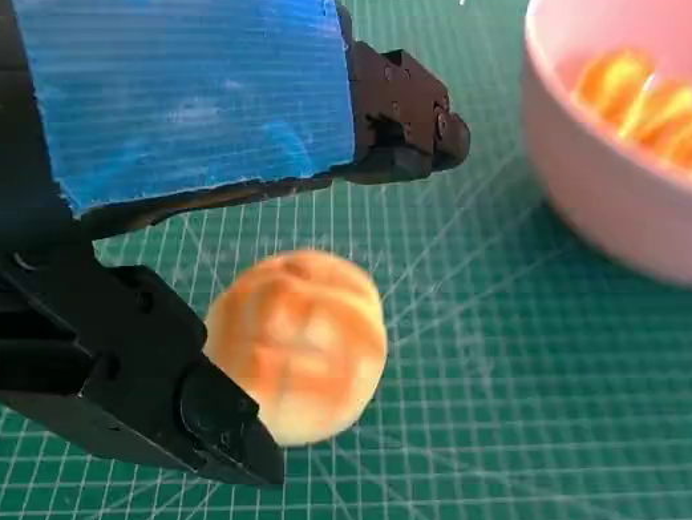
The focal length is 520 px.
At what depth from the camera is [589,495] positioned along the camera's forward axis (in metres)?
0.197

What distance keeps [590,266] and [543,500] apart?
0.120 m

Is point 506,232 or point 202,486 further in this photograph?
point 506,232

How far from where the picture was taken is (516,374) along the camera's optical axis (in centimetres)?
22.6

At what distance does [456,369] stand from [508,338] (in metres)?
0.030

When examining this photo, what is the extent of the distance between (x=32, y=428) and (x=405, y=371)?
153mm

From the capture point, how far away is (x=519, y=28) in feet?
1.285

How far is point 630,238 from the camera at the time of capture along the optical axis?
0.217 metres

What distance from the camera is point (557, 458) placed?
8.09 inches

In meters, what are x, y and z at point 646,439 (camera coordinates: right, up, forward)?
(0.123, -0.073, 0.210)

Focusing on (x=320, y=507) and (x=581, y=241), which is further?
(x=581, y=241)

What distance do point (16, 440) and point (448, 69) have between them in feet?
1.066

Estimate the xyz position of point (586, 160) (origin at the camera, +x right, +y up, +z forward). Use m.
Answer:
(0.096, 0.040, 0.204)

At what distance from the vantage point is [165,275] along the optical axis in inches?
10.01

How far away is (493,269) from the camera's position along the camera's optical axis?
259 millimetres

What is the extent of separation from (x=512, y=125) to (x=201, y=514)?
27.3cm

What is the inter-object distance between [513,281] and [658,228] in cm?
7.2

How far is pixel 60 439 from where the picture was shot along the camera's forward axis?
0.679 ft

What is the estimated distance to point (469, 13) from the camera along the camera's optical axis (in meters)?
0.404

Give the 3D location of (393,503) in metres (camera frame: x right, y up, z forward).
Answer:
(0.018, -0.091, 0.195)
